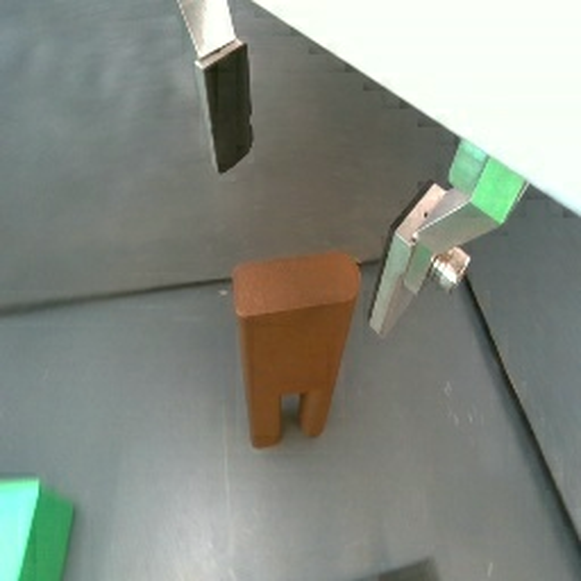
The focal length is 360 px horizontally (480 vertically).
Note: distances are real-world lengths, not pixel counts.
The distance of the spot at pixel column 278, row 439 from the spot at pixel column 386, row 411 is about 4 inches.
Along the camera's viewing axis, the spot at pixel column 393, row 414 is 12 inches out.
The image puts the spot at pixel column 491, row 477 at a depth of 11 inches.
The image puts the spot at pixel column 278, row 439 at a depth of 11 inches.
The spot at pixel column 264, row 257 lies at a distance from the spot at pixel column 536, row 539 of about 11 inches.
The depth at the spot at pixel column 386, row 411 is 12 inches.
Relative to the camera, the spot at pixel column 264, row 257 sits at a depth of 14 inches.
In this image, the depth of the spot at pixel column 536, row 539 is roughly 10 inches.
